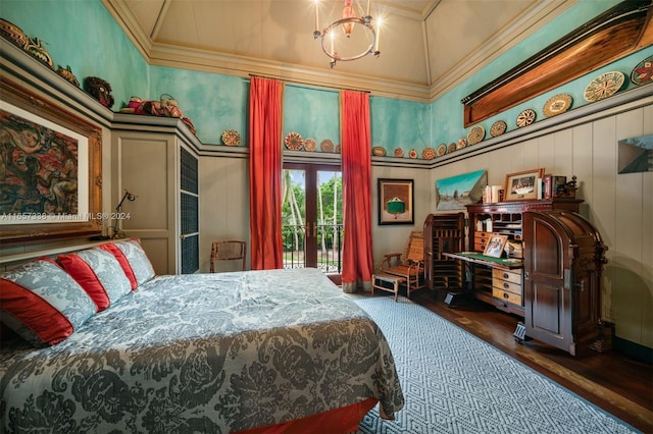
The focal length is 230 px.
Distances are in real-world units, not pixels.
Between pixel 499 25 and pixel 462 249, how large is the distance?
10.6ft

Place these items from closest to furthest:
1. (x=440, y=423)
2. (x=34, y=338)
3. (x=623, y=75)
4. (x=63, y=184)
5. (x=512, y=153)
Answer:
(x=34, y=338)
(x=440, y=423)
(x=63, y=184)
(x=623, y=75)
(x=512, y=153)

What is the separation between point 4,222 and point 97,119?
50.7 inches

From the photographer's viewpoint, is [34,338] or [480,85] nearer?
[34,338]

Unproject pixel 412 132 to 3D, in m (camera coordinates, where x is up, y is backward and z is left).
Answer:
(1.68, -4.59, -1.72)

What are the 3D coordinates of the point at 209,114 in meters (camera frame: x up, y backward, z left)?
(1.61, -3.63, 1.84)

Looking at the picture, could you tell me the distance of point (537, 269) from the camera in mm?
2252

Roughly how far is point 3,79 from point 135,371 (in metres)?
1.91

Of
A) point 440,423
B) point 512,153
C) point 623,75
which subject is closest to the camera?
point 440,423

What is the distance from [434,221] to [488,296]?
1.24 meters

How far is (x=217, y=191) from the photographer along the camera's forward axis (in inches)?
144

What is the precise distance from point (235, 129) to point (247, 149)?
360 mm

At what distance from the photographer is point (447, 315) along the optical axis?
10.0ft

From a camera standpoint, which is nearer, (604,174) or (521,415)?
(521,415)

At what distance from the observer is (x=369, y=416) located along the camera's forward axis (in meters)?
1.55

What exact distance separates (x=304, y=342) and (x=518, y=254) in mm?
2937

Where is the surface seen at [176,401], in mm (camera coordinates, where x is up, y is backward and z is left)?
(-835, -1039, 679)

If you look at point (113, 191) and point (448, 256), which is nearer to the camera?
point (113, 191)

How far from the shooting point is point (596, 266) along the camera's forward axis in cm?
214

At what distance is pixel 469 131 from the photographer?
12.4ft

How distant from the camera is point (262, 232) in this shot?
12.1 feet

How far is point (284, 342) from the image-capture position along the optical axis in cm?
119

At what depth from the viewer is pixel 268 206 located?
369cm
